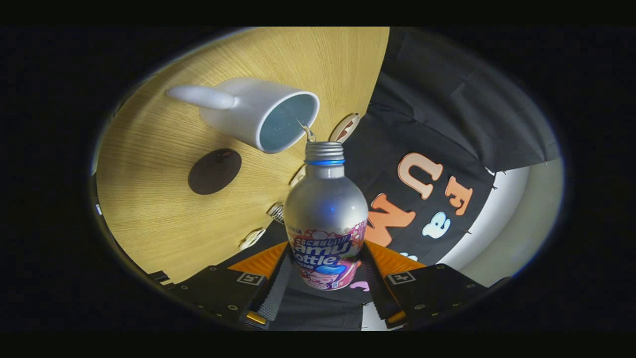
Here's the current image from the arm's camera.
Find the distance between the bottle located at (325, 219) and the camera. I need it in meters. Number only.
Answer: 0.103
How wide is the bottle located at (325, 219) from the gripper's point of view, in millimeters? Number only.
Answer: 63
